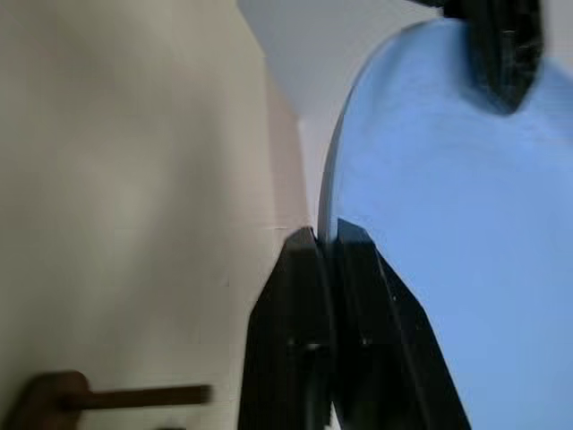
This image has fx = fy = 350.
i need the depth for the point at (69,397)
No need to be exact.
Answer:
167 mm
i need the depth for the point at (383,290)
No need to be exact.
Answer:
67 mm
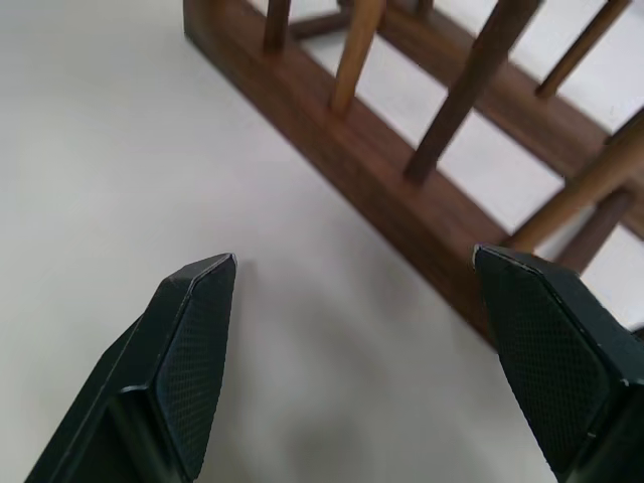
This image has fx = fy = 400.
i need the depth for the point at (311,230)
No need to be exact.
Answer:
127 mm
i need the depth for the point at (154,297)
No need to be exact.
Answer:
71 mm
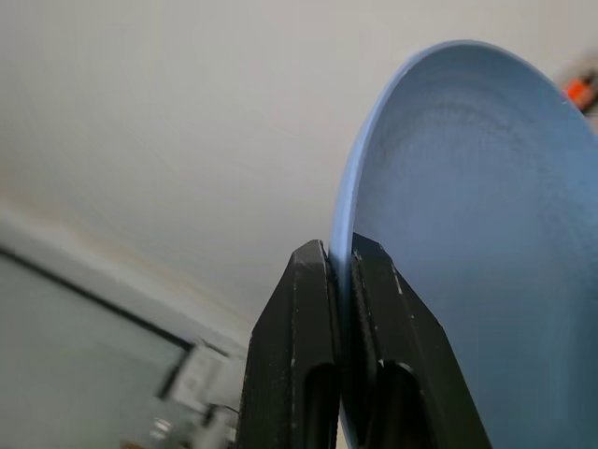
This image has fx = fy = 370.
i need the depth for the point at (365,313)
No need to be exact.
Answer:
67 mm
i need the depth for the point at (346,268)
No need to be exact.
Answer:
77 mm
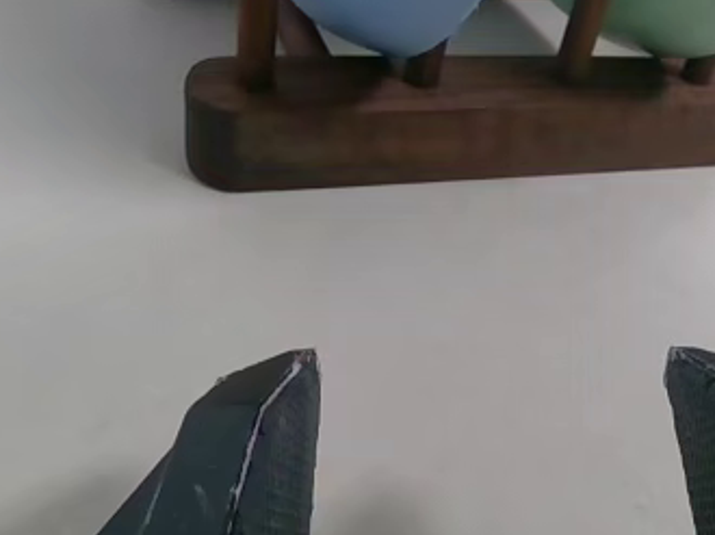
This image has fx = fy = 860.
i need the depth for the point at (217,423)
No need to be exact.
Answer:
78 mm
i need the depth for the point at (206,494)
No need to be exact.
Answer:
69 mm
